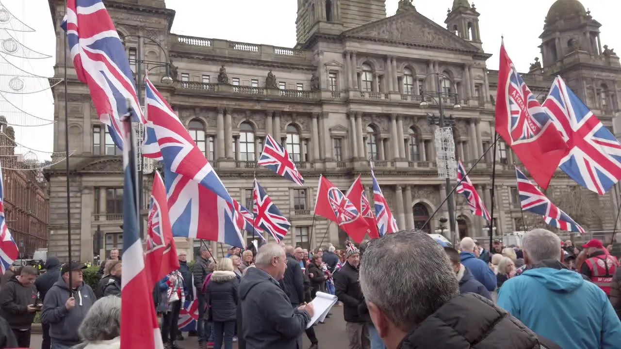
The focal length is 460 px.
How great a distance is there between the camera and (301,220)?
121ft

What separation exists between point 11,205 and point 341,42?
51.5 meters

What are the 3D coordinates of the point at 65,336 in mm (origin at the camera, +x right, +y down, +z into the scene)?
(-3352, 2218, 6340)

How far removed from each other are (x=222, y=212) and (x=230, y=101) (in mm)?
30975

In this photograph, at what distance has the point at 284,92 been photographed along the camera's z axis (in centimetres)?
3856

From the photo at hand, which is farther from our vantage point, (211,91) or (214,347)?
(211,91)

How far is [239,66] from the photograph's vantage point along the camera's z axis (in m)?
39.1

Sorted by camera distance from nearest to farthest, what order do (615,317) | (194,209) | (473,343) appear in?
(473,343)
(615,317)
(194,209)

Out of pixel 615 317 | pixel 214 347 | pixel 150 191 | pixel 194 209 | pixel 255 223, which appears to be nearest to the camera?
pixel 615 317

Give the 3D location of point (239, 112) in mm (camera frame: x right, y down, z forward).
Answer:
(-5721, -5053, 37594)

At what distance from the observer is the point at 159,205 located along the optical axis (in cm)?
560

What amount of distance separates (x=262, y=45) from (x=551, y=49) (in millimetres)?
38627

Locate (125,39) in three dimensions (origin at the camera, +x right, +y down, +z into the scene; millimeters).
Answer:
(-13355, -9749, 33469)

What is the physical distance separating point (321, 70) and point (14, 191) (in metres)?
53.3

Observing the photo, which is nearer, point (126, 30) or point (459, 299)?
point (459, 299)

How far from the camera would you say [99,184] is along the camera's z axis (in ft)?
104

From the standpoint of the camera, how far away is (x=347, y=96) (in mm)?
39969

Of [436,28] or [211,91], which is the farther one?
[436,28]

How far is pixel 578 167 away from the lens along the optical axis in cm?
881

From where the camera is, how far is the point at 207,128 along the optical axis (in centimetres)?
3638

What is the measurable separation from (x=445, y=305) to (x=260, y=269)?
361 centimetres

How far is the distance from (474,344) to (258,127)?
36911mm

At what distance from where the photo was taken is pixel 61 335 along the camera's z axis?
250 inches
